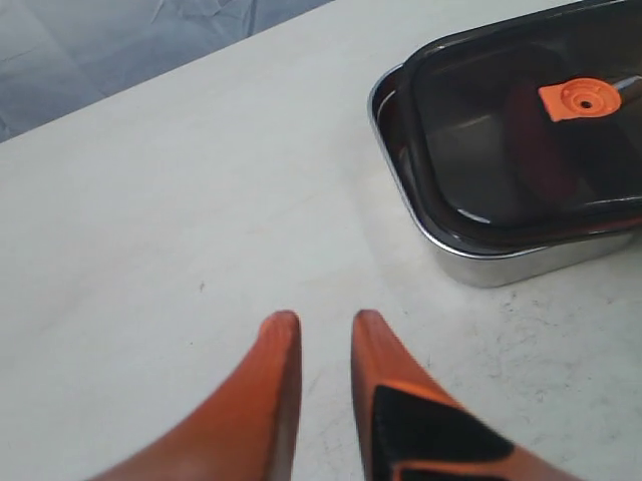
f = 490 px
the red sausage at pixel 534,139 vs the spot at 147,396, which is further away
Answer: The spot at 147,396
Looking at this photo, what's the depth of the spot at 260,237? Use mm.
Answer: 350mm
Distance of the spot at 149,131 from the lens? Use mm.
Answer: 437mm
